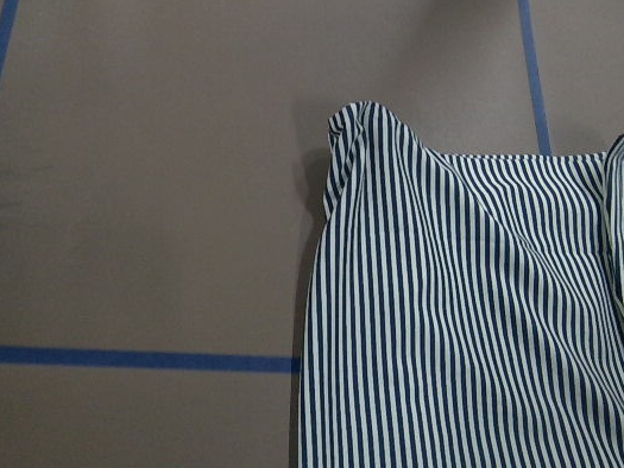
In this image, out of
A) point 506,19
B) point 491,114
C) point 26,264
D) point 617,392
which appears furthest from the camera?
point 506,19

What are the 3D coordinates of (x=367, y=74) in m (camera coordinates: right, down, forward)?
(0.042, -0.121, 0.418)

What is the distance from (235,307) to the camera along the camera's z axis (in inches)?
13.51

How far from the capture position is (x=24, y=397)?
0.31m

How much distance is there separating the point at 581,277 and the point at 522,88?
0.15 metres

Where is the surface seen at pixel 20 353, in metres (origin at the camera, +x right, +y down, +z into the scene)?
(-0.166, 0.068, 0.312)

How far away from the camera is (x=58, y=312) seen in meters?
0.32

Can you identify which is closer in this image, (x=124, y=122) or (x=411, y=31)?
(x=124, y=122)

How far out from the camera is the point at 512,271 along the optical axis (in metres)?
0.37

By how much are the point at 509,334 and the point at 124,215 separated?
0.850 ft

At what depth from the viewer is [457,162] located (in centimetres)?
40.8

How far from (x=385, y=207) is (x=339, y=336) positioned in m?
0.09

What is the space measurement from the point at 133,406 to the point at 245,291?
9.3 cm

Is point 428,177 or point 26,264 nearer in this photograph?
point 26,264

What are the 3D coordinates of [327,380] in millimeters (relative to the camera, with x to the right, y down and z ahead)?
(9, 89, 335)

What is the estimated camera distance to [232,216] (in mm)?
362

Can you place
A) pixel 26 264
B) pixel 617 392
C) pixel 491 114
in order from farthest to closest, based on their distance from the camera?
pixel 491 114, pixel 617 392, pixel 26 264

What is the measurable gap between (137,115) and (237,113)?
0.223ft

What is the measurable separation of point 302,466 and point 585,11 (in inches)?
17.08

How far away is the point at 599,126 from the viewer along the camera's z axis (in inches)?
17.29

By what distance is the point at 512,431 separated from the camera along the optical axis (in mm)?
342

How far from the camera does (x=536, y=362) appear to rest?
0.36m

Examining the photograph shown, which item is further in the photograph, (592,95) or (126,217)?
(592,95)
